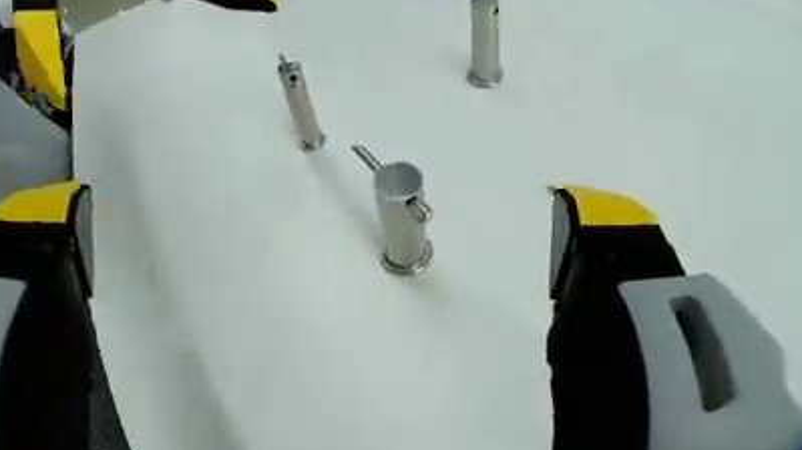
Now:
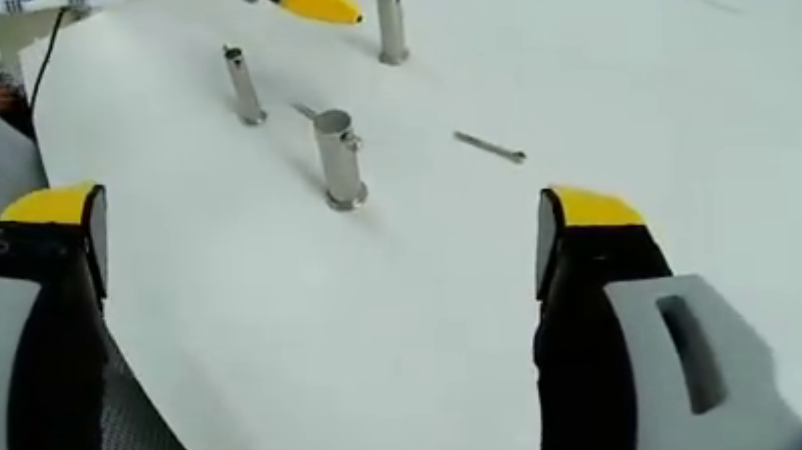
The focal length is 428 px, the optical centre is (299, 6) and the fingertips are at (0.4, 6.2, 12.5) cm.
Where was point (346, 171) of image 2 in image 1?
[409, 236]
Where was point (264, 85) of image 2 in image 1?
[327, 103]
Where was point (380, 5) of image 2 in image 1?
[475, 14]
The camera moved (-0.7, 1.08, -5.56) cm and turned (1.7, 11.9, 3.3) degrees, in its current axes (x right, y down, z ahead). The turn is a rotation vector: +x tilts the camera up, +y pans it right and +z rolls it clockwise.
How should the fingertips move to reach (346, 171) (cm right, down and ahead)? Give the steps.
Match in image 1: (409, 236)
Lens distortion: too large to triangulate
Depth by eye ≈ 21.9 cm
Right of the camera ≈ 2.6 cm
Down from the camera ≈ 9.0 cm
From the fingertips = (right, down, depth) − fingertips = (2.6, 9.0, 21.9) − (0.4, 6.2, 12.5) = (2.2, 2.8, 9.4) cm
Would the fingertips close on that exact spot? no
